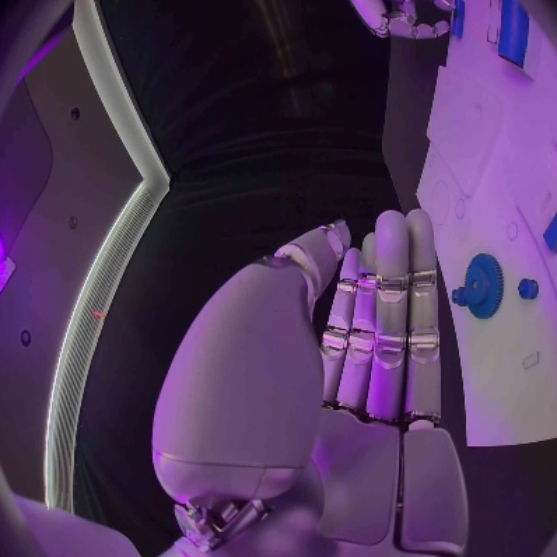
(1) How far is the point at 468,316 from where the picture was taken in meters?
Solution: 0.169 m
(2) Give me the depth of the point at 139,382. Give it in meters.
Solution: 0.845 m
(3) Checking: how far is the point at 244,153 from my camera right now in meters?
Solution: 1.300 m
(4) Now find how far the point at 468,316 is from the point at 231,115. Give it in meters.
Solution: 1.486 m
